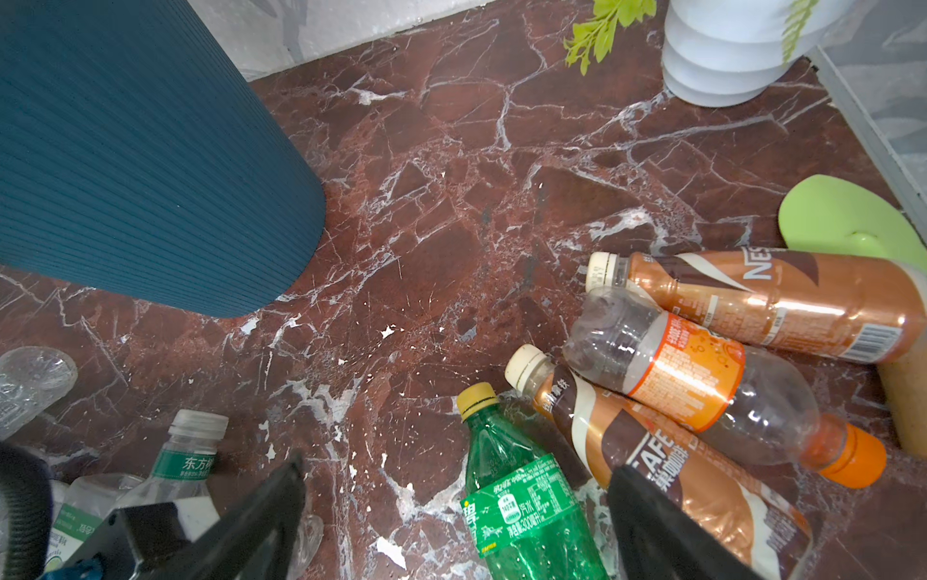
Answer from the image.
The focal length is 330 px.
From the wrist cam's point of view, where is the green bottle at column 526, row 501 relative to the gripper's aim, horizontally and vertically?
1. 4.4 centimeters to the left, 11.0 centimeters up
2. 4.4 centimeters to the left, 11.0 centimeters down
3. 4.4 centimeters to the right, 11.0 centimeters down
4. 4.4 centimeters to the right, 11.0 centimeters up
3
How much more forward travel do the fingers need to be level with the green bottle at column 526, row 501?
1. 3.3 centimeters
2. 6.3 centimeters
2
